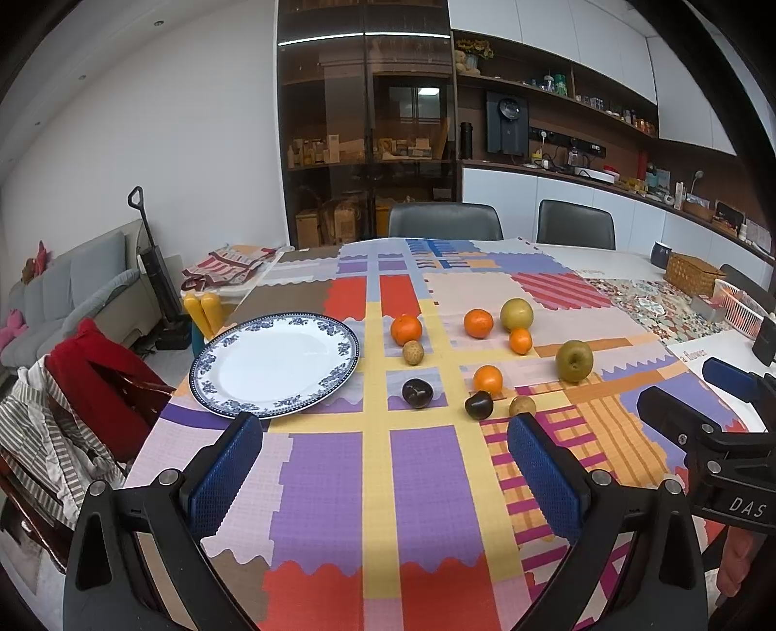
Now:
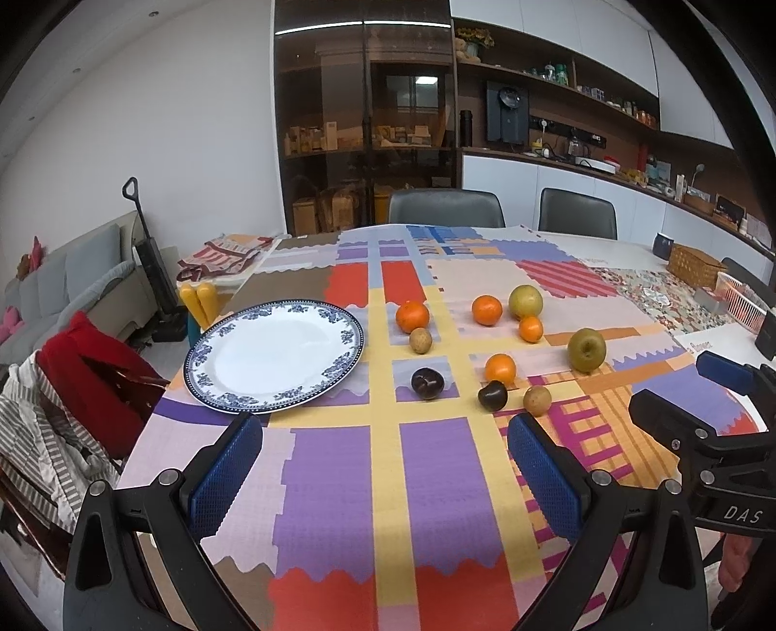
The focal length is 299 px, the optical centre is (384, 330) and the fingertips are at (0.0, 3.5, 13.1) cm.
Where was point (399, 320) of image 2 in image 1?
[393, 332]
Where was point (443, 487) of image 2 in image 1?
[429, 489]
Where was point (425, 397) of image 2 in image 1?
[415, 406]
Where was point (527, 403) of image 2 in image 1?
[513, 412]
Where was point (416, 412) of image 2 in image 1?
[406, 420]
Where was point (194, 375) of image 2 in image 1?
[199, 383]
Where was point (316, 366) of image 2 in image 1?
[314, 376]
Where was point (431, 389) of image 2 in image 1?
[421, 399]
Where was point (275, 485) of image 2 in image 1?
[273, 485]
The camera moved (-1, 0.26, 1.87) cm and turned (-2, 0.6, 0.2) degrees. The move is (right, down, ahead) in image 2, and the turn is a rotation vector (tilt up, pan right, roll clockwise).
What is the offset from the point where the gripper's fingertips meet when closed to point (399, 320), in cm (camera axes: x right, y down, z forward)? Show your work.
Same point in image 1: (393, 332)
Lens distortion: small
With the camera's turn undone = (393, 332) rotated by (2, -0.6, -0.2) degrees = (390, 322)
Parallax in x = 390 - 399 = -9 px, too small to triangulate
Estimated depth: about 35.4 cm
Right of the camera = (x - centre x) * depth / focal length = (399 - 384) * 35.4 / 299 = 1.8 cm
Down from the camera = (y - centre y) * depth / focal length = (320 - 330) * 35.4 / 299 = -1.2 cm
Offset = (right, down, depth) - fingertips = (1.8, -1.2, 35.4) - (0.0, 3.5, 13.1) = (1.8, -4.7, 22.3) cm
Between the fingers? no
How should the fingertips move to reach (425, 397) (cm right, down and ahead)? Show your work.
Same point in image 1: (415, 406)
Lens distortion: small
With the camera's turn undone = (415, 406) rotated by (2, -0.6, -0.2) degrees = (412, 395)
Parallax in x = 412 - 425 = -13 px
Pixels from centre = 412 - 384 = 28 px
Depth = (focal length * move right - pixels from centre * move ahead) / parallax = (299 * (-1) - 28 * 1.87) / (-13) = (-299 - 52.36) / (-13) = -351.36 / (-13) = 27.0 cm
Right of the camera: about 3.8 cm
Down from the camera: about 6.2 cm
Offset = (right, down, depth) - fingertips = (3.8, 6.2, 27.0) - (0.0, 3.5, 13.1) = (3.8, 2.7, 13.9) cm
Between the fingers? no
